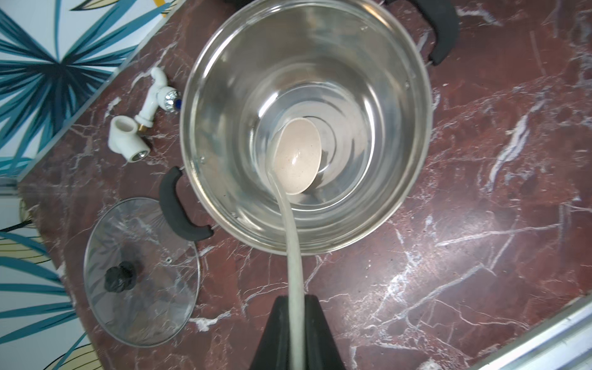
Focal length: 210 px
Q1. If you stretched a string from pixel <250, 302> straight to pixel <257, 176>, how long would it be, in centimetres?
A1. 19.0

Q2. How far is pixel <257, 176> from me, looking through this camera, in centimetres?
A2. 32.6

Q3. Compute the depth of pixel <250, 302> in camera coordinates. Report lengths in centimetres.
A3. 33.8

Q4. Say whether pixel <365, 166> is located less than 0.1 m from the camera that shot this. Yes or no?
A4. no

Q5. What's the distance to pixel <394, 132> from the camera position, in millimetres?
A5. 242

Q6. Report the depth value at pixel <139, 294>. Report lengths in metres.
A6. 0.375

